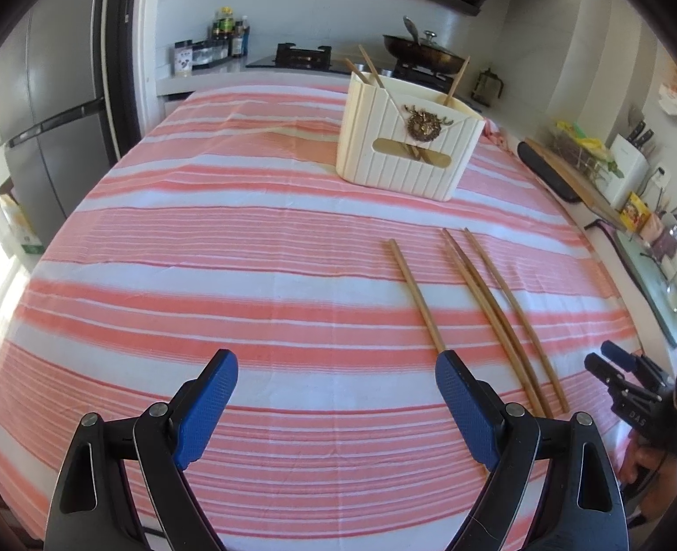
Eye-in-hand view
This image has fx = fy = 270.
What is the depth value of the cream ribbed utensil holder at [408, 150]? Reply in plain English. -> Along the camera's viewing axis, the cream ribbed utensil holder at [408, 150] is 10.9 in out.
please estimate depth for the pink-and-white striped cloth at [249, 260]
Reply in plain English. -> The range from the camera to the pink-and-white striped cloth at [249, 260] is 8.4 in.
How far is the spot at pixel [268, 104] from me, looking through this camera? Reply in plain English. -> Measured from the camera, the spot at pixel [268, 104] is 19.0 in away.
What distance is there between the pink-and-white striped cloth at [249, 260] and the spot at pixel [487, 387]? Reply in plain English. -> distance from the pink-and-white striped cloth at [249, 260] to the spot at pixel [487, 387] is roughly 7.5 in
